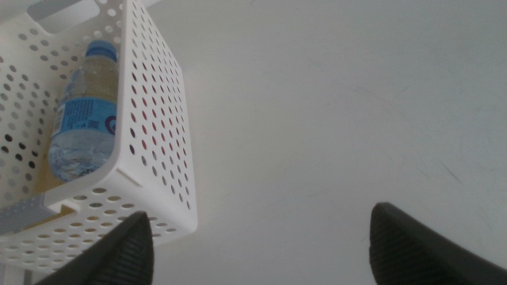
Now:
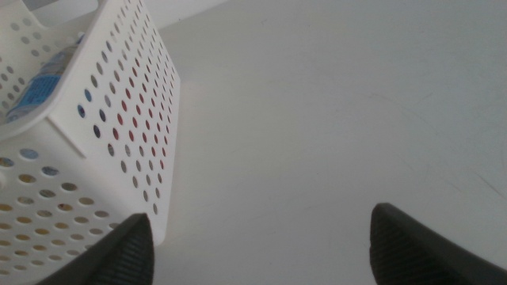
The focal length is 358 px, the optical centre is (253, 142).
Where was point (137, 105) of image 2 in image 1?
[161, 120]
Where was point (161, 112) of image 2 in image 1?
[176, 115]
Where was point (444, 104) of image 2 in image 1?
[417, 100]
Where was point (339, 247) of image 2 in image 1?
[338, 229]
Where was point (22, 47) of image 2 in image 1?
[31, 54]
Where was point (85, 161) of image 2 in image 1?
[142, 188]
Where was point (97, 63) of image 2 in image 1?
[132, 99]
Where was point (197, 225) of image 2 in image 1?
[223, 214]
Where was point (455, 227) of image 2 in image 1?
[422, 210]
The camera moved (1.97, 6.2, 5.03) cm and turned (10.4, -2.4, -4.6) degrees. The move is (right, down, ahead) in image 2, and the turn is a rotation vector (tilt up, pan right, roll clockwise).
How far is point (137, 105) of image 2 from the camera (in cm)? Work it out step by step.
Match in image 1: (161, 120)
Lens distortion: small
With the camera's turn undone = (161, 120) rotated by (-10.4, 2.4, 4.6) degrees = (176, 178)
Shift in y = 178 − 105 = 73 px
Pixels from centre = 178 − 142 = 36 px
Depth = (focal length × move down − pixels from centre × move ahead) / shift = (358 × 6.2 − 36 × 5.03) / 73 = (2219.6 − 181.08) / 73 = 2038.52 / 73 = 27.9 cm
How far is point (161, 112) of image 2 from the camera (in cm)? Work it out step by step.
Match in image 1: (176, 115)
Lens distortion: small
With the camera's turn undone = (176, 115) rotated by (-10.4, 2.4, 4.6) degrees = (191, 175)
Shift in y = 175 − 112 = 63 px
Pixels from centre = 175 − 142 = 33 px
Depth = (focal length × move down − pixels from centre × move ahead) / shift = (358 × 6.2 − 33 × 5.03) / 63 = (2219.6 − 165.99) / 63 = 2053.61 / 63 = 32.6 cm
